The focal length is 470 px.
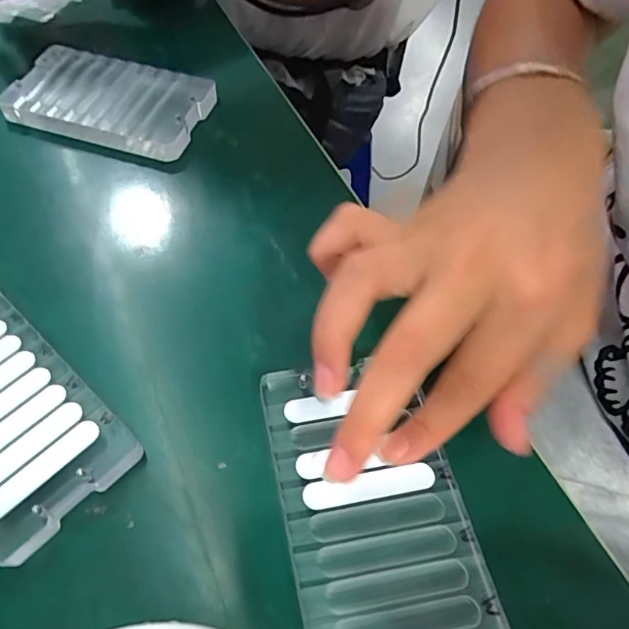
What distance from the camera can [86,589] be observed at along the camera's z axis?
15.7cm

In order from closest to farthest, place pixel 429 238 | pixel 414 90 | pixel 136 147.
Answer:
1. pixel 429 238
2. pixel 136 147
3. pixel 414 90

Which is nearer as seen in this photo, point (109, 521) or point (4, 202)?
point (109, 521)

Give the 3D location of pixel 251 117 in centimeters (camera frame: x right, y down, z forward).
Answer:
(-4.4, -12.6, 32.3)

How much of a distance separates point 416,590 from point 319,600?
3.5 cm

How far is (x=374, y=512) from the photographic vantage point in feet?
0.570

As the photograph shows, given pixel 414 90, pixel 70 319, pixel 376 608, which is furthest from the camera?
pixel 414 90

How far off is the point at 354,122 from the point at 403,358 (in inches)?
22.96

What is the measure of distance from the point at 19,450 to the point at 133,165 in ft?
0.601

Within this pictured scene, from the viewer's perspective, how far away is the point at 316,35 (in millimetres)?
554

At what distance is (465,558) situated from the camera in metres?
0.167

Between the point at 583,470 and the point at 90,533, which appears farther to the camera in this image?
the point at 583,470

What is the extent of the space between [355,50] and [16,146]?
1.376 feet

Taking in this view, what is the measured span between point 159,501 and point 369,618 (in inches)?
3.60

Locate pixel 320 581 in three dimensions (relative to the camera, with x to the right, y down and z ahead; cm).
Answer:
(0.2, 9.6, 15.7)

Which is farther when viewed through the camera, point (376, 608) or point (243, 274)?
point (243, 274)

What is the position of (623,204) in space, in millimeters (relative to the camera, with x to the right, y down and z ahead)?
(128, -44, 220)

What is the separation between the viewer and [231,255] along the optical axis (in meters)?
0.255

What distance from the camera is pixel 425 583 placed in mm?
161

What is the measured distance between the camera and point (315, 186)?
0.288 m

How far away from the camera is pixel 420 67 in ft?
5.242

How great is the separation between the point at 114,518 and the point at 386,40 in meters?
0.616

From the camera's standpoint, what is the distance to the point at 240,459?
0.191 metres
